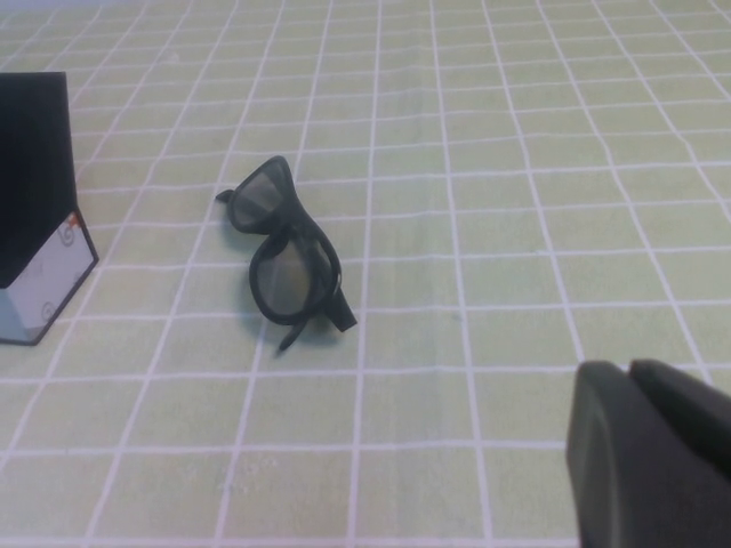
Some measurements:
Q: What depth would a depth sensor at the camera report for the spot at (404, 94)?
(a) 4 in
(b) 2 in
(c) 10 in
(d) 21 in
A: (d)
Q: Which of the two, the spot at (376, 244) or the spot at (522, 156), is further from the camera?
(a) the spot at (376, 244)
(b) the spot at (522, 156)
A: (b)
Q: depth from camera for the spot at (343, 289)
(a) 31 in
(b) 14 in
A: (b)
